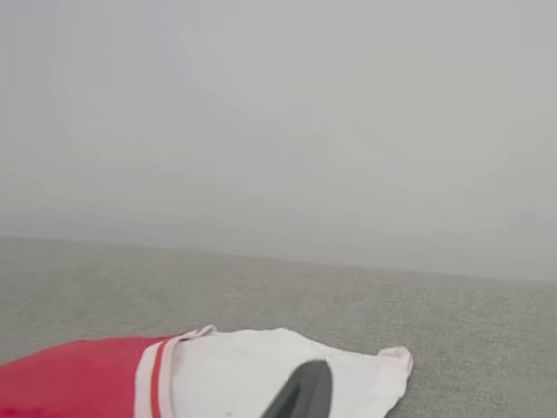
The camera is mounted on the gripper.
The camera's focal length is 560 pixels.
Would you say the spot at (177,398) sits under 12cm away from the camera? nope
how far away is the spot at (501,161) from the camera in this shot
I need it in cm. about 45.8cm
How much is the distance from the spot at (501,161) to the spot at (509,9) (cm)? about 11.9cm
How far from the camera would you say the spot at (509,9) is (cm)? about 40.5cm
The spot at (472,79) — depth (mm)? about 440mm
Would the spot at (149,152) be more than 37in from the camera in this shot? nope
